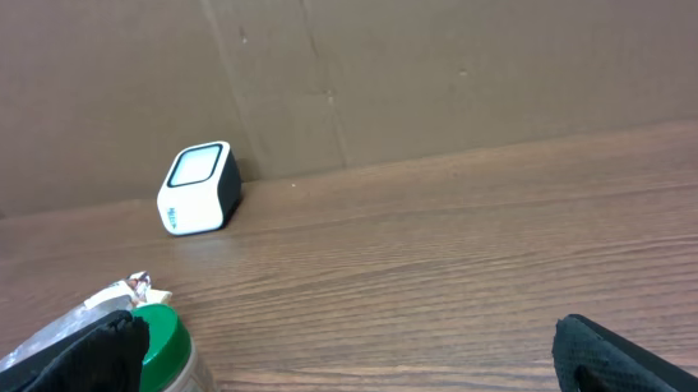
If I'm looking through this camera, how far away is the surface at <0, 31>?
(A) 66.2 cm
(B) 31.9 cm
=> A
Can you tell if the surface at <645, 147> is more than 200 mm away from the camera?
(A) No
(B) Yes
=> B
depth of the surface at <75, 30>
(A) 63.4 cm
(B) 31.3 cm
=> A
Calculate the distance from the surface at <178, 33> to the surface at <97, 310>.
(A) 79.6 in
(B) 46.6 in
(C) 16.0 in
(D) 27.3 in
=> C
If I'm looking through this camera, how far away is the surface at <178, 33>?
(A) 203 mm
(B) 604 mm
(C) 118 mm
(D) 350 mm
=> B
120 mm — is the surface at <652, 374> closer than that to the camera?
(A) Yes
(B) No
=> A
